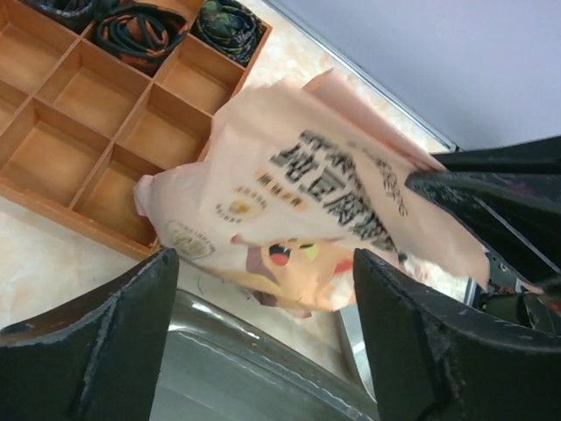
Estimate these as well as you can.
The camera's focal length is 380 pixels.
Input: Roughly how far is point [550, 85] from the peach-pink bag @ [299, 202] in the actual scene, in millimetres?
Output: It comes to 561 mm.
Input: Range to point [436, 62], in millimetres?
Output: About 640 mm from the camera.
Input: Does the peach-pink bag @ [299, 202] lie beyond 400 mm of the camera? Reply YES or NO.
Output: NO.
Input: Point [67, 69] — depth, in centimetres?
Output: The camera is 38.8 cm from point [67, 69].
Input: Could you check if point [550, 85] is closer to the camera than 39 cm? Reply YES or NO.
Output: NO.
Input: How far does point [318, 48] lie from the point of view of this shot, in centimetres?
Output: 60.0 cm, roughly.
